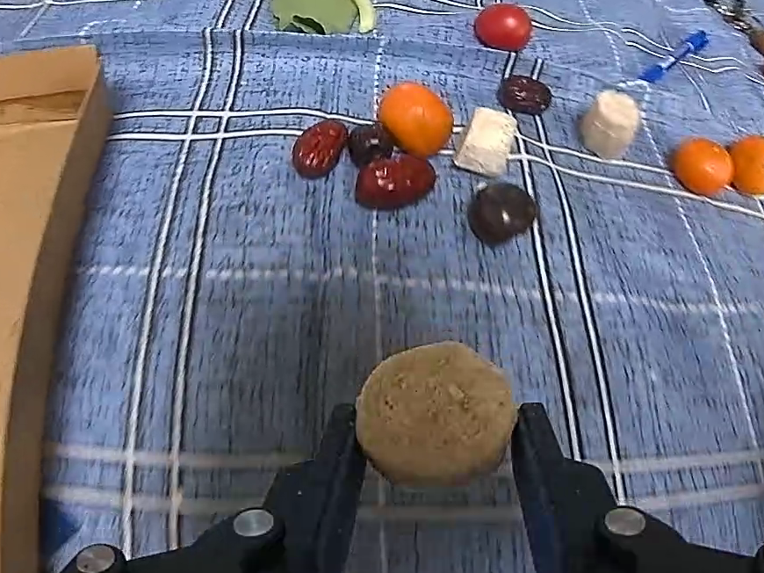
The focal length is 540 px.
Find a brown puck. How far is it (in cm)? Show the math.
Location: (435, 426)
Edge pixels: (356, 413), (516, 413)
Apparent size = 516 - 356 = 160 px
Physical size ~ 3.2 cm
Depth = focal length * physical size / apparent size = 540 * 3.2 / 160 = 10.8 cm
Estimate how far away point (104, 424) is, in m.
0.150
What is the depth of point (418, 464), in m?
0.097
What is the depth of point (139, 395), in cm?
15.8
